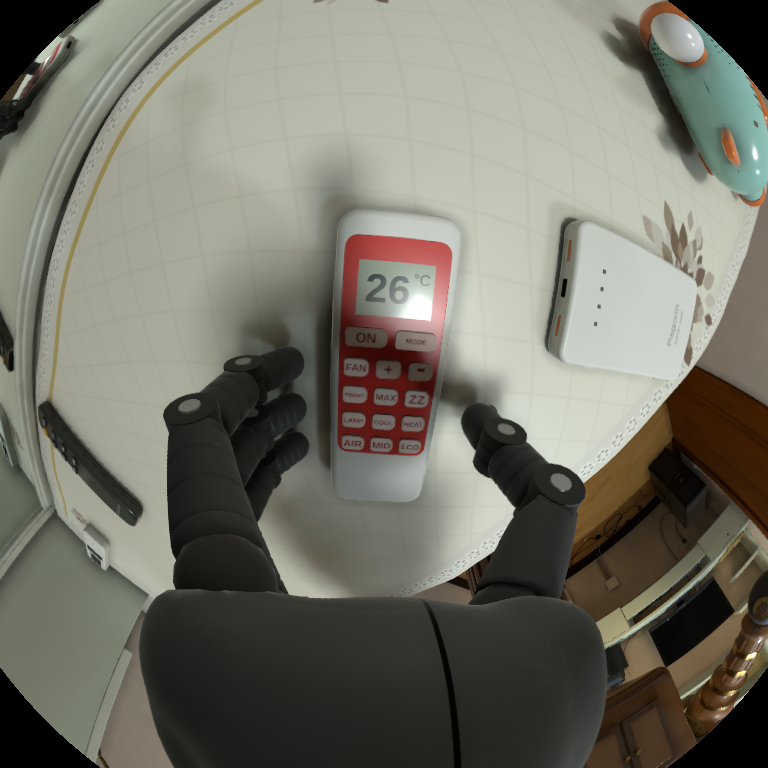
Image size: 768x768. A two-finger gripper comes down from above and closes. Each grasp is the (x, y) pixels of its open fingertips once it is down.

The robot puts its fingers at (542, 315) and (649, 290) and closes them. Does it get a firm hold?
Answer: No

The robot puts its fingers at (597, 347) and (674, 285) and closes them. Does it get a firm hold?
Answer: No

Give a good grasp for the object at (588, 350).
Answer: [[615, 380], [641, 238]]

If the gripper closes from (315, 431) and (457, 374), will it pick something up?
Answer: Yes

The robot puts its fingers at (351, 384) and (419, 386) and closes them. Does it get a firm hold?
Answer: No

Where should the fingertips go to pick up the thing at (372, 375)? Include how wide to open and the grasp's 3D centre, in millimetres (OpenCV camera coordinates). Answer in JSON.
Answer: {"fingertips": [[310, 366], [459, 377]], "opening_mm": 72, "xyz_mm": [1, -6, 135]}

